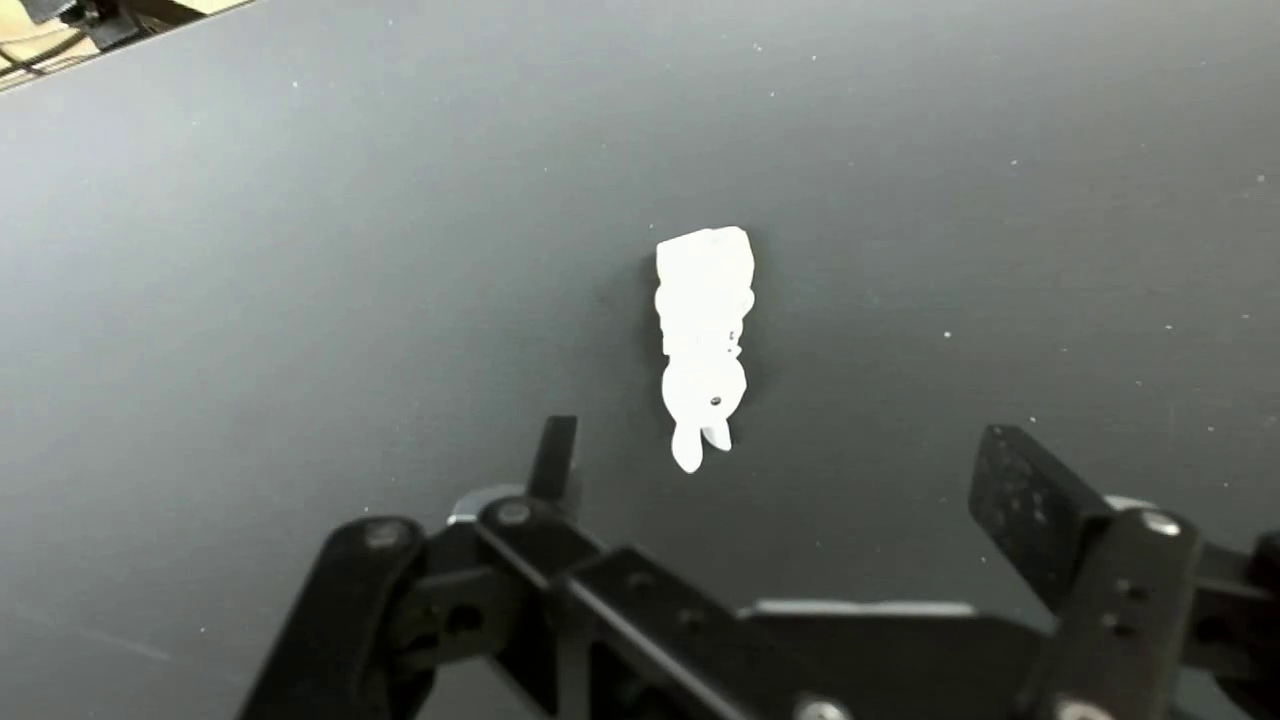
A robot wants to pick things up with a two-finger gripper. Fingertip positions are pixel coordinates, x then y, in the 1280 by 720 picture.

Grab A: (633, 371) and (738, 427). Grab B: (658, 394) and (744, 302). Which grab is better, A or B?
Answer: A

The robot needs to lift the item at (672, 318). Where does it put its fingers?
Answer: [[637, 354], [762, 344]]

